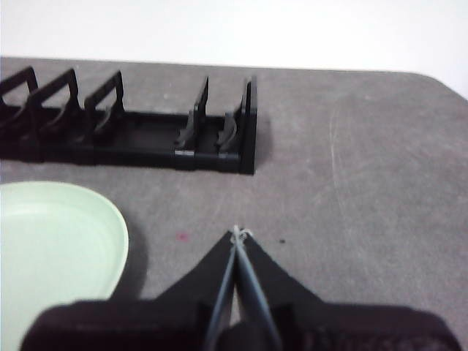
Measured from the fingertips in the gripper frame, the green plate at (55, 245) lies 0.16 meters left, 0.08 meters down and 0.12 meters forward.
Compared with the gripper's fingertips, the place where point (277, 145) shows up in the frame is higher.
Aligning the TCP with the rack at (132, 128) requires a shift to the left.
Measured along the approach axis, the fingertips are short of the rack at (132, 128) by 0.34 meters.
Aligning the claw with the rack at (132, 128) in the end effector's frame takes 0.15 meters left and 0.03 meters down.
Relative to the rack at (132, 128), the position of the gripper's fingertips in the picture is lower.
